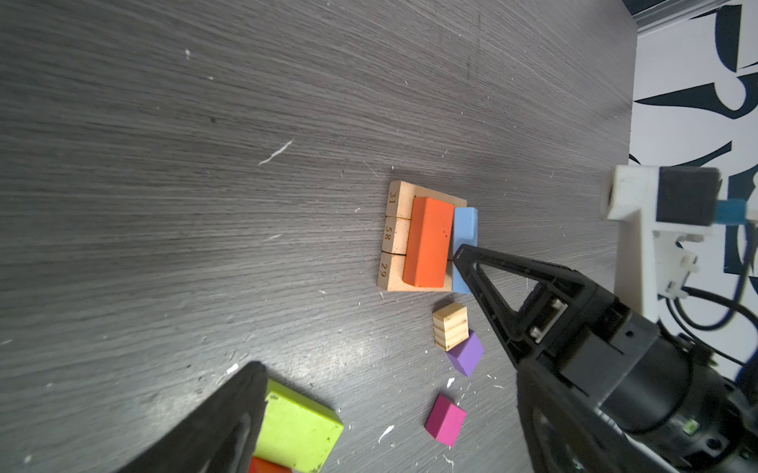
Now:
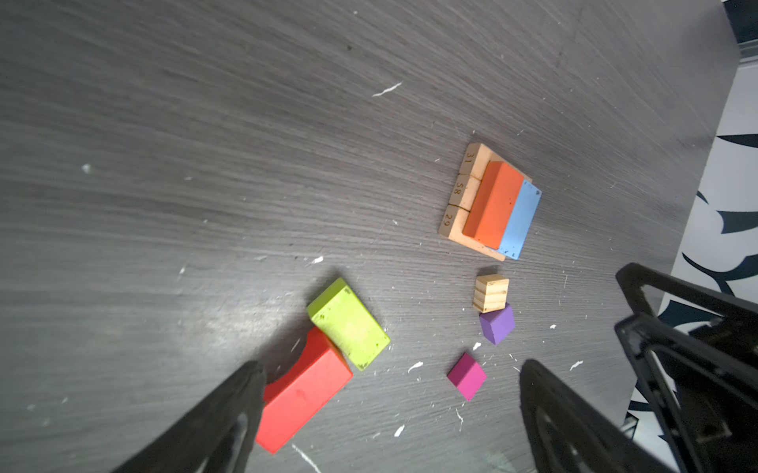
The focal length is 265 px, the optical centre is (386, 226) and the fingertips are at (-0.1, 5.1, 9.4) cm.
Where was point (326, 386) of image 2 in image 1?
out of view
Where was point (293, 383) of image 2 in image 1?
out of view
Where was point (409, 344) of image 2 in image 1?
[372, 413]
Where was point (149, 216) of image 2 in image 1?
out of view
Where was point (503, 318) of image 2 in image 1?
[470, 346]
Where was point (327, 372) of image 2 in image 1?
out of view
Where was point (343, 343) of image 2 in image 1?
[283, 457]
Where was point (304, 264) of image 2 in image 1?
[213, 381]
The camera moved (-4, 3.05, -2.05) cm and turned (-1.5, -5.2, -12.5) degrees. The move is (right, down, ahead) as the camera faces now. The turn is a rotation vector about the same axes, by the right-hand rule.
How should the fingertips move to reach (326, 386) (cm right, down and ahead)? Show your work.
Match in image 1: out of view, so can't triangulate
Depth ≈ 16.1 cm
Right of the camera ≈ -3.7 cm
Down from the camera ≈ 9.1 cm
Offset = (right, down, depth) - fingertips = (-3.7, 9.1, 16.1) - (-0.1, 5.1, 9.4) = (-3.6, 4.0, 6.7) cm
Is that point where the fingertips would close? no
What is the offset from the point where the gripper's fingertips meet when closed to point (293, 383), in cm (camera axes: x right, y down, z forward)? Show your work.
Match in image 1: out of view, so can't triangulate
Depth ≈ 15.2 cm
Right of the camera ≈ -5.4 cm
Down from the camera ≈ 8.4 cm
Offset = (right, down, depth) - fingertips = (-5.4, 8.4, 15.2) - (-0.1, 5.1, 9.4) = (-5.3, 3.3, 5.8) cm
Is that point where the fingertips would close? no
